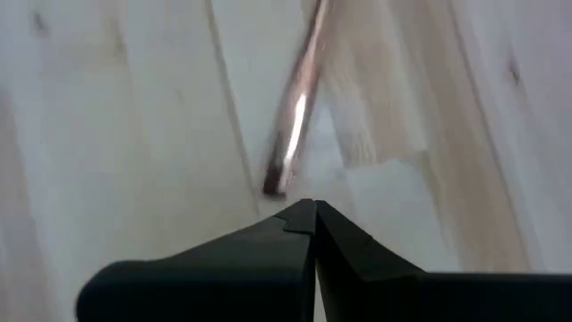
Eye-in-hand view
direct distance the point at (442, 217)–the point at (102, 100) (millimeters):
167
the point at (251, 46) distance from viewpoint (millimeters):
139
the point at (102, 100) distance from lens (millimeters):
130
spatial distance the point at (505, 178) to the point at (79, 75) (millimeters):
208
